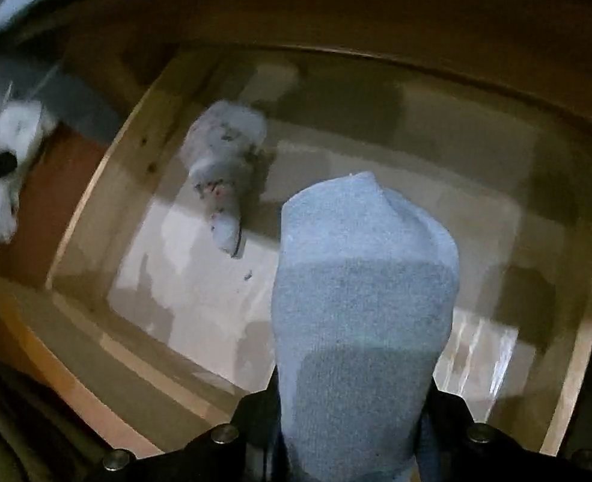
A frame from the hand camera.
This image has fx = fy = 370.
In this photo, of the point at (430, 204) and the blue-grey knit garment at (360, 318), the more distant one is the point at (430, 204).
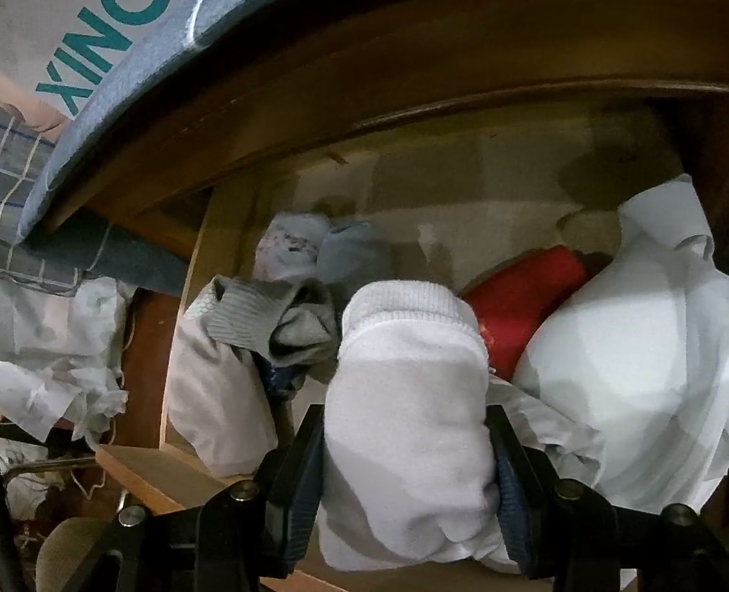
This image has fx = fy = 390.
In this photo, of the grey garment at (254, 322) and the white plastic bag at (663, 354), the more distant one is the grey garment.
